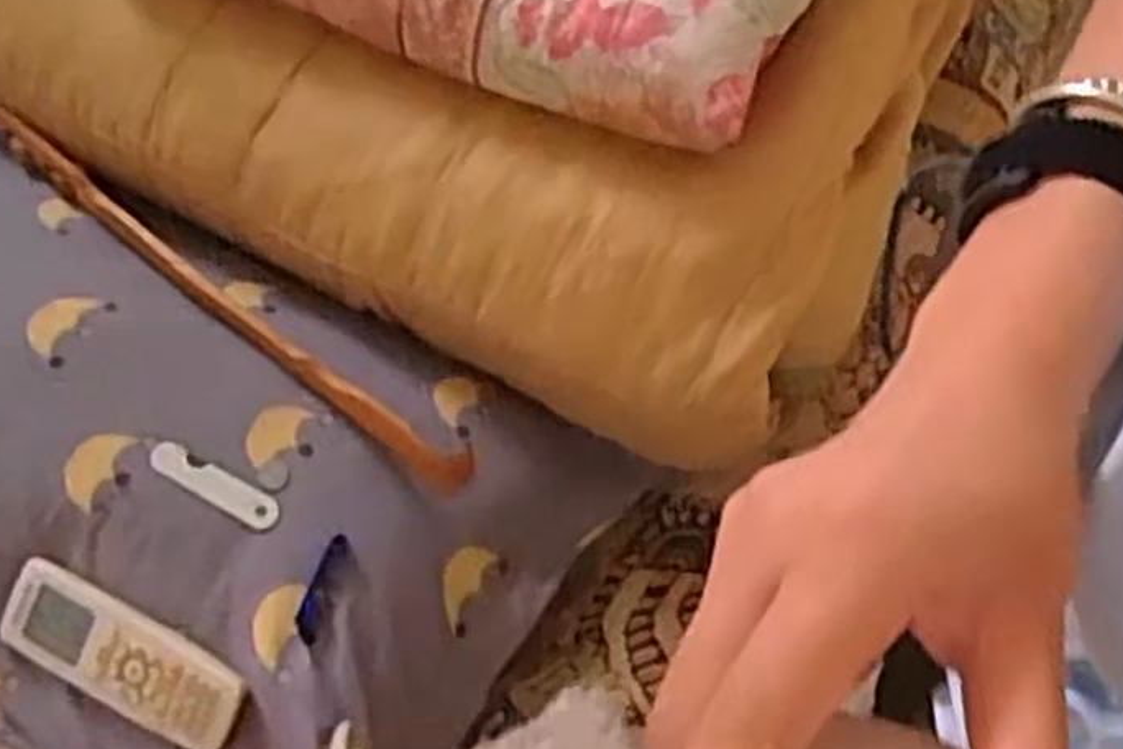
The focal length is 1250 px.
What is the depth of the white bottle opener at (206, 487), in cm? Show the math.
Edge pixels: (149, 450), (277, 521)
Physical size ≈ 9.0 cm
Size in pixels = √((277 - 149)² + (521 - 450)²) = 146 px
Distance = focal length · physical size / size in pixels = 1250 · 9.0 / 146 = 77.1 cm
